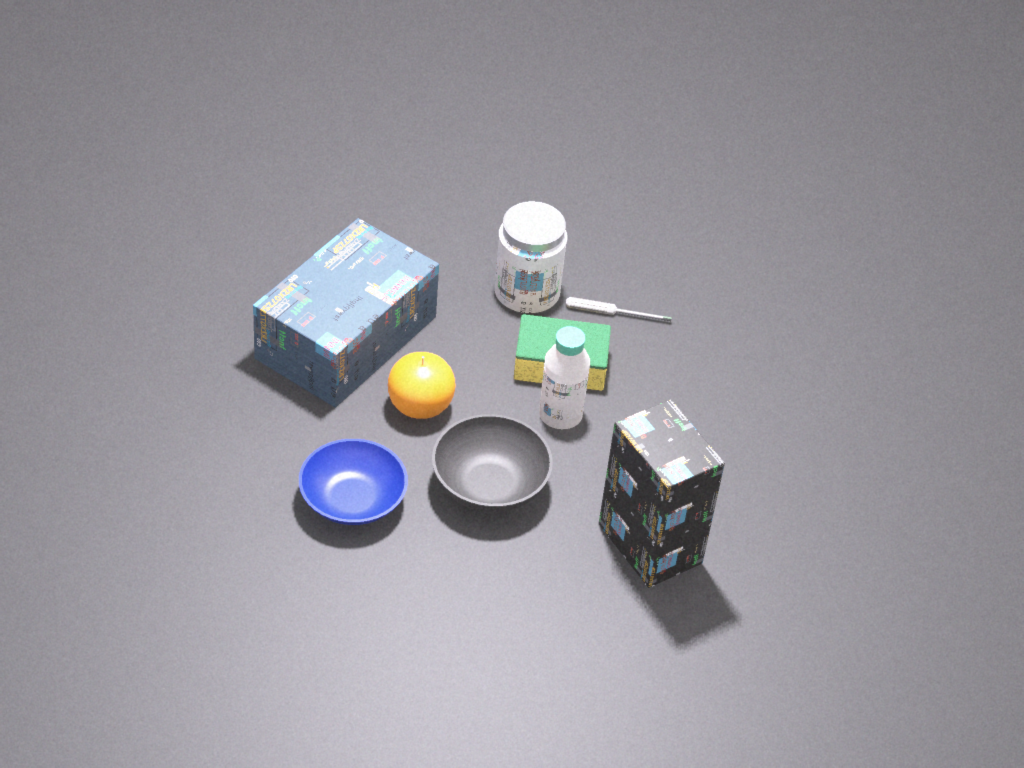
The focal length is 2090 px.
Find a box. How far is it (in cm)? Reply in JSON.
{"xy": [660, 492], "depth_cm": 199.2}
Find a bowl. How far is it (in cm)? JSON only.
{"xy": [353, 481], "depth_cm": 215.4}
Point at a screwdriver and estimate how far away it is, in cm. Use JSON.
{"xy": [606, 308], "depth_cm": 234.2}
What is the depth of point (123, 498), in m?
2.12
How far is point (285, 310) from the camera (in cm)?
220.2
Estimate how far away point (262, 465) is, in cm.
216.5
